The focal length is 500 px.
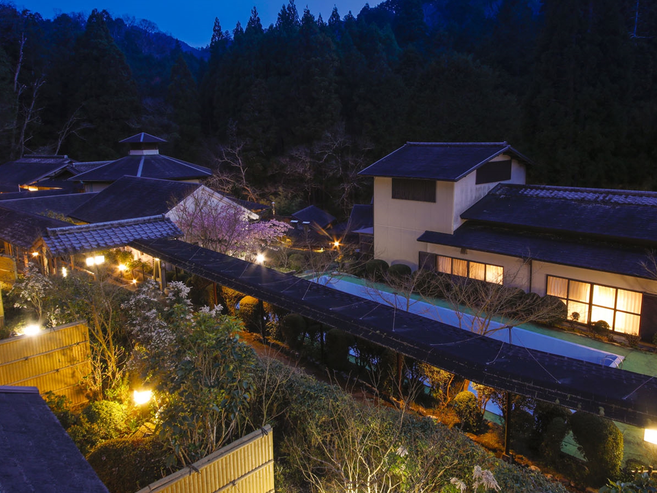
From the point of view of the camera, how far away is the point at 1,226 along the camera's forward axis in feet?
56.7

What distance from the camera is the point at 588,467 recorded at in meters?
8.13

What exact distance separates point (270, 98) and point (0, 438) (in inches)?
1762

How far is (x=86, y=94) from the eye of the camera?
169 feet

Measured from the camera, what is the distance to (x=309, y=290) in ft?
40.1

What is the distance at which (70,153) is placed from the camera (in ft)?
171

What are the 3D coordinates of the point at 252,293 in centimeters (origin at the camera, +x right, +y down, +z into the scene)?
(-185, 115, 1234)

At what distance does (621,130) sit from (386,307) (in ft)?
69.9

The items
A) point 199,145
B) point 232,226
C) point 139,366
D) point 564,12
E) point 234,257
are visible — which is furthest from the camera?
point 199,145

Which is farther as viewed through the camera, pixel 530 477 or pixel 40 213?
pixel 40 213

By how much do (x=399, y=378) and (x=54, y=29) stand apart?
231 ft

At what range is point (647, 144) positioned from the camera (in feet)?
82.6

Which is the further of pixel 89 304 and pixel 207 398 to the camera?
pixel 89 304

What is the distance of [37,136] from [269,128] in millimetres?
25436

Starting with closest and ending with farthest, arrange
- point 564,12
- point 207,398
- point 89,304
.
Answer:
point 207,398 < point 89,304 < point 564,12

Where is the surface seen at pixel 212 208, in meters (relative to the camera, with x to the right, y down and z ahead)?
(-4.43, -1.44, 19.24)

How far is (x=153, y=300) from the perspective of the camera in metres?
10.2

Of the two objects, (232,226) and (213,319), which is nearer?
(213,319)

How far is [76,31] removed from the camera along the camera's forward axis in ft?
214

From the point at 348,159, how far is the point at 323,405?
34606mm

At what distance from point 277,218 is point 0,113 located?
1169 inches

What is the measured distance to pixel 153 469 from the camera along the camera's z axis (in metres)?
6.94

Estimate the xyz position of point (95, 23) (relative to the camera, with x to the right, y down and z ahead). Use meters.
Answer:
(-24.05, -23.07, 52.04)
